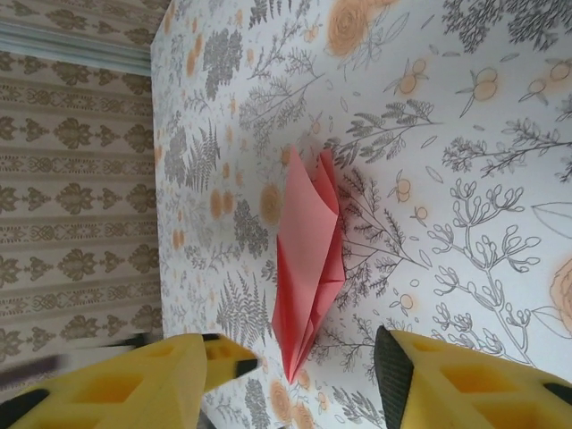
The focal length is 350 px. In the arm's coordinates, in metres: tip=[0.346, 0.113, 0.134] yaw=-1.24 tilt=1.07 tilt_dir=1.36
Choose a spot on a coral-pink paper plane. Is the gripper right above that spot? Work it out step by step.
Coral-pink paper plane: pixel (308, 269)
Spot straight below the gripper: (516, 292)
Gap right in the image ≈ -0.144 m
Gap up in the image ≈ -0.002 m
Image right, in the arm's axes = (cos(yaw), sin(yaw)) = (cos(-1.24), sin(-1.24)) = (0.325, -0.946)
Image up, in the arm's axes = (-sin(yaw), cos(yaw)) = (0.946, 0.325)
Move = gap right × image right + gap up × image up = -0.144 × (0.325, -0.946) + (-0.002) × (0.946, 0.325) = (-0.049, 0.136) m
Target = tip + move = (0.346, 0.113) + (-0.049, 0.136) = (0.297, 0.249) m
Length of the move = √((-0.049)² + 0.136²) = 0.145 m
Lined up (within 0.02 m)? 0.145 ≥ 0.02, so no
